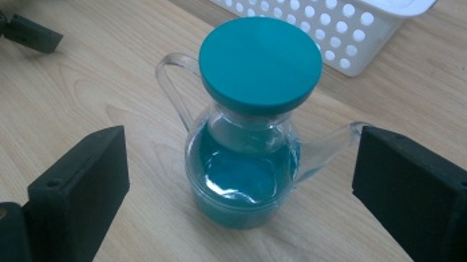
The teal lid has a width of 0.042 m.
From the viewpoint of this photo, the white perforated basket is 0.200 m away.
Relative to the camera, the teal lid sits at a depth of 0.102 m.
